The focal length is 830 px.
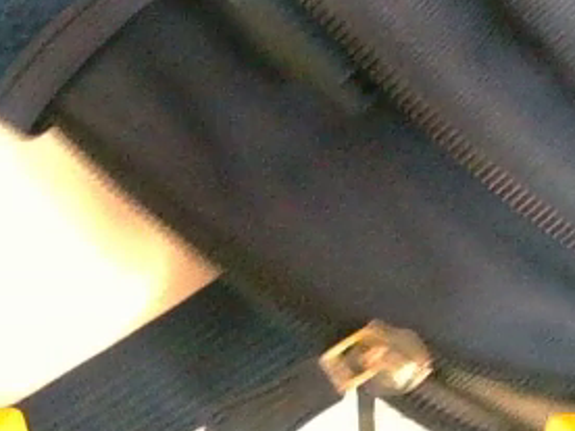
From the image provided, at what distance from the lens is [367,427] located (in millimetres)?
179

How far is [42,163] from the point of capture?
17.6 cm

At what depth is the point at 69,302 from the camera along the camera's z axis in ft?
0.575

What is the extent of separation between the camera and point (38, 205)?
0.176 metres

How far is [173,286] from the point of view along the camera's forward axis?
0.177 m

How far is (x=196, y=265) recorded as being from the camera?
7.00 inches
